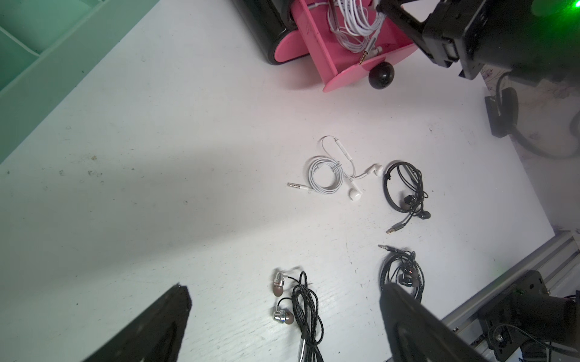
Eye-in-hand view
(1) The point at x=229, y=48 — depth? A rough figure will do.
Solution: 11 in
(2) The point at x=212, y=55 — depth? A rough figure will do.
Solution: 11 in
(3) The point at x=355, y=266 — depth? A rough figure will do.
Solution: 11 in
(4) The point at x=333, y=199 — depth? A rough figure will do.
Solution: 11 in
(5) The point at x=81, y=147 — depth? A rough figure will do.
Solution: 8 in
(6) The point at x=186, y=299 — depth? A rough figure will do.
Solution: 4 in
